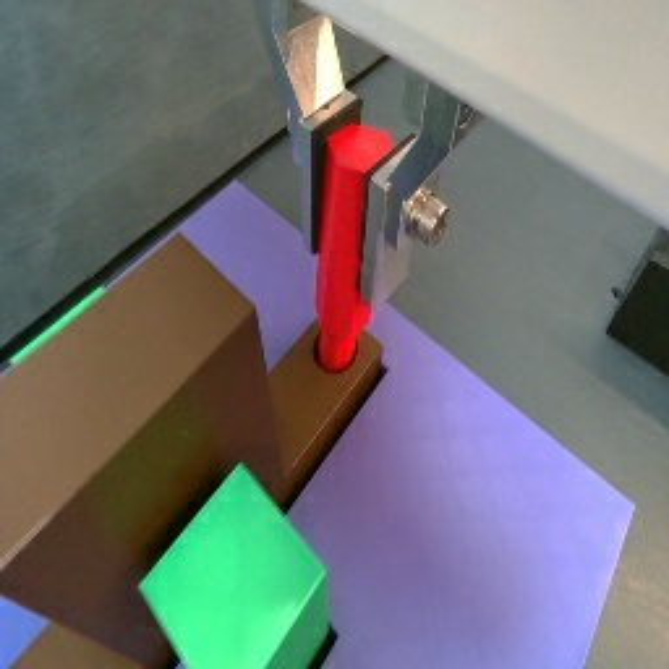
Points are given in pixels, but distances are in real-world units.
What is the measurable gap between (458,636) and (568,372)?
0.162 m

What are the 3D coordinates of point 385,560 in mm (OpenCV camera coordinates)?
(21, 59, 144)

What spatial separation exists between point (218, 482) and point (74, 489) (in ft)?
0.138

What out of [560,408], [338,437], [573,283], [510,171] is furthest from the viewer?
[510,171]

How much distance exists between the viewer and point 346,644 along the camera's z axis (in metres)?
0.131

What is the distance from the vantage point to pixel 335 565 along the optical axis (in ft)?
0.469

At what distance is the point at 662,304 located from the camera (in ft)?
0.738

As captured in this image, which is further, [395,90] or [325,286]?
[395,90]

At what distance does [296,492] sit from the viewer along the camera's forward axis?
0.161 metres

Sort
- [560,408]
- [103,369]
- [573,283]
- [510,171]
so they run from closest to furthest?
1. [103,369]
2. [560,408]
3. [573,283]
4. [510,171]

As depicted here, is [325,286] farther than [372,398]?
No

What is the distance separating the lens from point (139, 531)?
9.1 cm

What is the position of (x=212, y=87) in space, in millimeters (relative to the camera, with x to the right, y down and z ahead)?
(-90, -149, 324)

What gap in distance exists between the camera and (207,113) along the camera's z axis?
1.053 ft

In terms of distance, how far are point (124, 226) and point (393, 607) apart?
10.24 inches

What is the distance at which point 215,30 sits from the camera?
32.4 centimetres

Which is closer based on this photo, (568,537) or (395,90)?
(568,537)

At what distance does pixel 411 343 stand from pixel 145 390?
130mm

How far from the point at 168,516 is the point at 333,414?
0.076m

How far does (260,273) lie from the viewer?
0.691 feet

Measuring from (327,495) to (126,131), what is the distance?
25.0 cm

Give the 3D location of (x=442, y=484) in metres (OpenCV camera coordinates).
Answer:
(0.044, 0.042, 0.156)

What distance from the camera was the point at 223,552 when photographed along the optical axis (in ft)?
0.304
